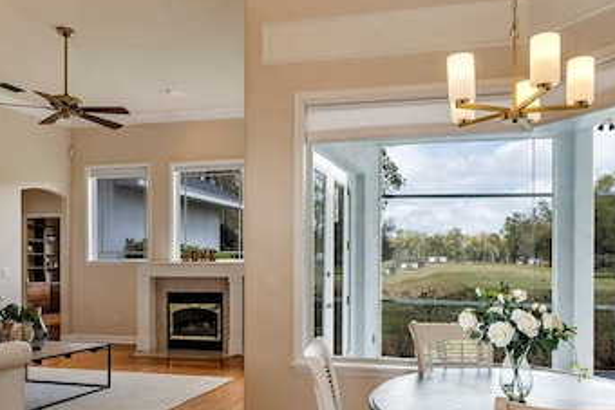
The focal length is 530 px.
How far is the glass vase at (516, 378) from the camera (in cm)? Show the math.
Edges: (521, 355), (521, 402)
Actual size ≈ 19.1 cm
Apparent size = 402 − 355 = 47 px
Depth = focal length × actual size ÷ apparent size = 530 × 19.1 ÷ 47 = 215.4 cm
